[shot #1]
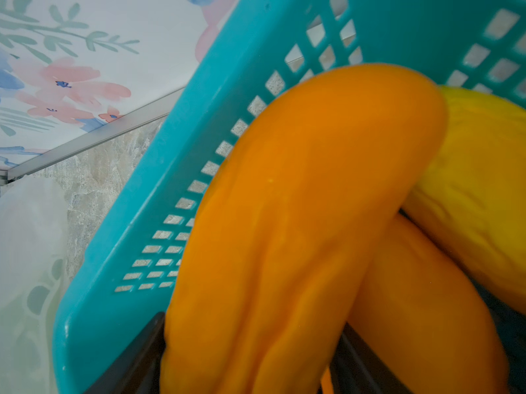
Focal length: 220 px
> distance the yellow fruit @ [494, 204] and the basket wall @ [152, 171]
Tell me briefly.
~5.1 inches
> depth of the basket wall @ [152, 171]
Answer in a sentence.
It's roughly 3.6 inches from the lens.
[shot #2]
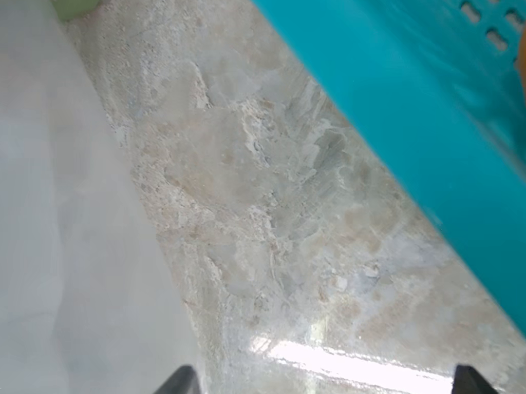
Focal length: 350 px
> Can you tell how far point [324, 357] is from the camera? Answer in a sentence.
That's 6.8 inches.
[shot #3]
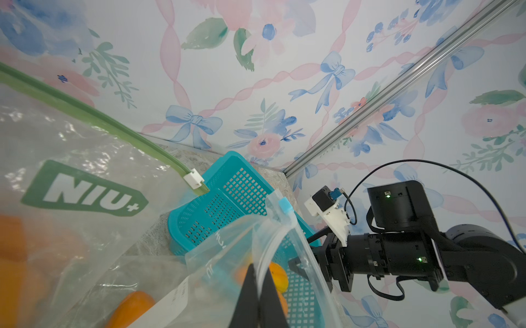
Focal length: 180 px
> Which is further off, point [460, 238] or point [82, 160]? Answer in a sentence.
Point [460, 238] is the more distant one.
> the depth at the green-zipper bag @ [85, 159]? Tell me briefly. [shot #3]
Maybe 4.5 inches.
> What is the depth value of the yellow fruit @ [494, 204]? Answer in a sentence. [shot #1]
It's 3.3 inches away.
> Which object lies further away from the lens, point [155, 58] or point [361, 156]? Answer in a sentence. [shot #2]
Point [155, 58] lies farther out.
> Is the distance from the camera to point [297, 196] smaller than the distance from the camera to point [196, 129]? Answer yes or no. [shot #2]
Yes
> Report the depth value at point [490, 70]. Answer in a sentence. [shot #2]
That's 4.8 inches.
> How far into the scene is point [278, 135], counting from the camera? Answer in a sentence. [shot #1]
That's 2.6 inches.
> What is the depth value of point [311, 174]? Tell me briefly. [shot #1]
2.4 inches, roughly.
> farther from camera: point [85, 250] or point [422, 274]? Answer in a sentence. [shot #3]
Point [422, 274] is the more distant one.
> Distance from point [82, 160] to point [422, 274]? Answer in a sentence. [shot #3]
That's roughly 15.1 inches.
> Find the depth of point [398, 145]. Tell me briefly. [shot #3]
Looks like 23.9 inches.
